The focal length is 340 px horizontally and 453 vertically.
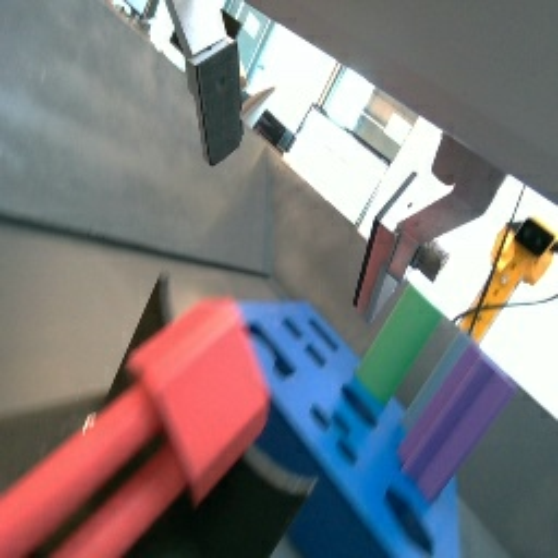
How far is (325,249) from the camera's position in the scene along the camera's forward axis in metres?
0.613

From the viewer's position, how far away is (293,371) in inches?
11.64

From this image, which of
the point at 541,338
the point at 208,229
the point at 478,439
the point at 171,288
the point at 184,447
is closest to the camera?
the point at 184,447

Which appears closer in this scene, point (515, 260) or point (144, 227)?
point (144, 227)

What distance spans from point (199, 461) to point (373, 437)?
0.212 metres

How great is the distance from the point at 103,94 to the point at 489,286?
586mm

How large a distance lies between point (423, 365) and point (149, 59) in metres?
0.506

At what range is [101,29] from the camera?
367 millimetres

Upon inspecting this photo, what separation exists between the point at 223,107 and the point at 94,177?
9.25 inches

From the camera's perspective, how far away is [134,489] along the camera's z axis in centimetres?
13.0

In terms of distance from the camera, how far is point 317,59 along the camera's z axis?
3.889 meters

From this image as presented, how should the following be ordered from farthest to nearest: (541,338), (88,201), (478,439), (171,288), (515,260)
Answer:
1. (541,338)
2. (515,260)
3. (171,288)
4. (88,201)
5. (478,439)

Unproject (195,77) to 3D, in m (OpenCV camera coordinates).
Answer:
(-0.034, -0.066, 0.147)

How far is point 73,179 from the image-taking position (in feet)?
1.039

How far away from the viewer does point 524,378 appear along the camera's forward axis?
100.3 cm

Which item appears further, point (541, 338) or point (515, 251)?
point (541, 338)

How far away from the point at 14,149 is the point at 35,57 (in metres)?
0.073

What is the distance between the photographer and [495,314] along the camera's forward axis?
1.764 ft

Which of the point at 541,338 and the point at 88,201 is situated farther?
the point at 541,338

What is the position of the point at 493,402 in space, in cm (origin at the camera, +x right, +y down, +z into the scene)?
(17.3, 7.2, 26.3)

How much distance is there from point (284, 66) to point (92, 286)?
4.256 m

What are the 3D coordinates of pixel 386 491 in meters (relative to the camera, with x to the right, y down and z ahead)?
(0.088, 0.122, 0.259)

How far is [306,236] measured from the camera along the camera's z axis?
2.069 ft
